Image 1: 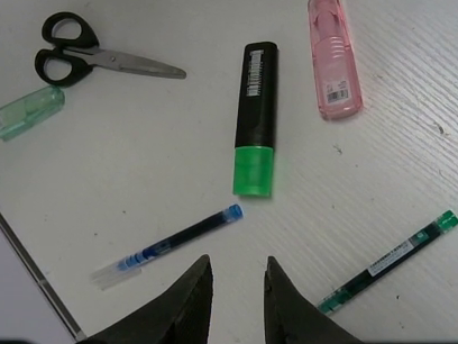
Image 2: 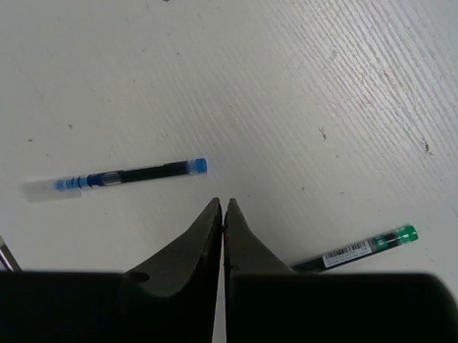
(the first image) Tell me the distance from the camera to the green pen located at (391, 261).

About 25.0 centimetres.

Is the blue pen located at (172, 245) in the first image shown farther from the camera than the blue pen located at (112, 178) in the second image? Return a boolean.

True

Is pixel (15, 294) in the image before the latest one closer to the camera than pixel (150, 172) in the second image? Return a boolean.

False

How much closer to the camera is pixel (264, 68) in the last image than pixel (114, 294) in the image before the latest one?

10.9 centimetres.

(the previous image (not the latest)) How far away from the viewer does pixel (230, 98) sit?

About 32.6 centimetres.

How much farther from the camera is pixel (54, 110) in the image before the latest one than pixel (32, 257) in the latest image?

10.8 centimetres.

